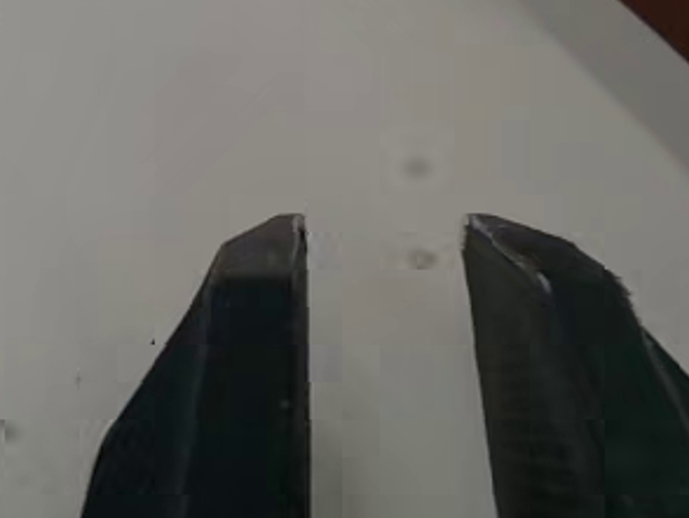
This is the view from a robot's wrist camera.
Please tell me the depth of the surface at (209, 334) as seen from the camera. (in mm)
about 73 millimetres
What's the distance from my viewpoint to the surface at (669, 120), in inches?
about 7.0 inches
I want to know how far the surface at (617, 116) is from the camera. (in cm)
about 18.0 centimetres
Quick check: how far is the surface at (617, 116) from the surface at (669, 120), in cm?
about 1.0 centimetres
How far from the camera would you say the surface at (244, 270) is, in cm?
about 8.0 centimetres
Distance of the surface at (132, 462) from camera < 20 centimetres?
yes
